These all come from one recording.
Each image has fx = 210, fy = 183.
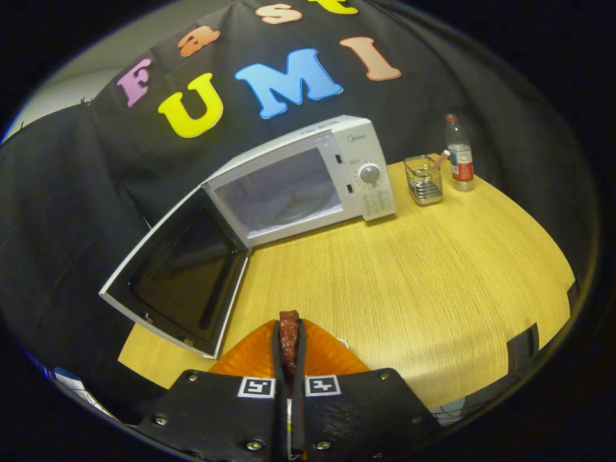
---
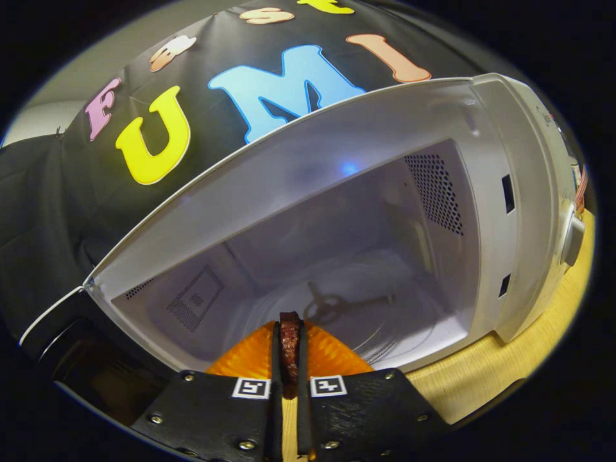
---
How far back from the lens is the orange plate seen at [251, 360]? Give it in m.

0.083 m.

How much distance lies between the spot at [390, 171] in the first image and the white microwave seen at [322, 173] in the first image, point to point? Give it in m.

0.288 m.

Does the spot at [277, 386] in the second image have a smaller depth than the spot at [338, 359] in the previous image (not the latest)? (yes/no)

Yes.

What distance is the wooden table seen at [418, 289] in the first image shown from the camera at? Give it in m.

0.287 m.

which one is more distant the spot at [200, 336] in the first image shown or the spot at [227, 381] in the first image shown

The spot at [200, 336] in the first image shown.

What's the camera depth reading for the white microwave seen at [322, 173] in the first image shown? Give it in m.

0.465 m.

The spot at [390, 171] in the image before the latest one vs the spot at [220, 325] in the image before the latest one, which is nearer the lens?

The spot at [220, 325] in the image before the latest one.

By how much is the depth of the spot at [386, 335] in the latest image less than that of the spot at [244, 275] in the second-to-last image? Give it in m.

0.314 m.

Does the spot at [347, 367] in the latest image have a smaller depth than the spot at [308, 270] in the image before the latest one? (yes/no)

Yes.

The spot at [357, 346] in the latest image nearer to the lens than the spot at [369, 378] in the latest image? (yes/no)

No.

